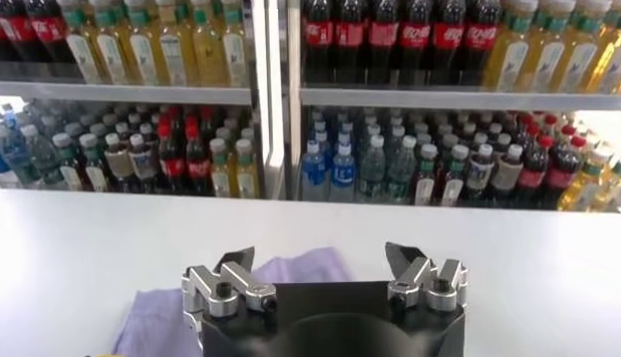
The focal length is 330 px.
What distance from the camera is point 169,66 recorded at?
30.69 inches

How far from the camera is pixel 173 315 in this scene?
8.31 inches

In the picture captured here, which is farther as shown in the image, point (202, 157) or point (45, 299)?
point (202, 157)

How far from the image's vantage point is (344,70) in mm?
771

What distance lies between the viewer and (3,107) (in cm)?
106.7

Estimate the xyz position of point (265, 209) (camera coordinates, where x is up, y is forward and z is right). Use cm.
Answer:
(-2.7, 29.8, -4.0)

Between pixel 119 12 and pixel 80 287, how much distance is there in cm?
75.0

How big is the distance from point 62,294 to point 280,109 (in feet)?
1.890

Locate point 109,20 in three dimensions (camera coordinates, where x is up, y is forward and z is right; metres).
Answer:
(0.354, 0.746, -0.449)

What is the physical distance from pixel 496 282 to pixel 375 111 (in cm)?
81.2

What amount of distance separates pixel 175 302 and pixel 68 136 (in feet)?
3.018

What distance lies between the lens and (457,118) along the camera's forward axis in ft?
3.252

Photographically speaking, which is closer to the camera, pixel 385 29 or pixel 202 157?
pixel 385 29

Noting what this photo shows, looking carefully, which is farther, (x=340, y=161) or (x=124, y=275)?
(x=340, y=161)

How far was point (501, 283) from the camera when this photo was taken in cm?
23.4

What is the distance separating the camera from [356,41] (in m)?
0.731

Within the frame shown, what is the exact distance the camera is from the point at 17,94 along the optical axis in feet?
2.703

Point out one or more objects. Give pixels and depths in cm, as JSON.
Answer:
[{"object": "T-shirt", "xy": [177, 308], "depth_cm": 21.5}]
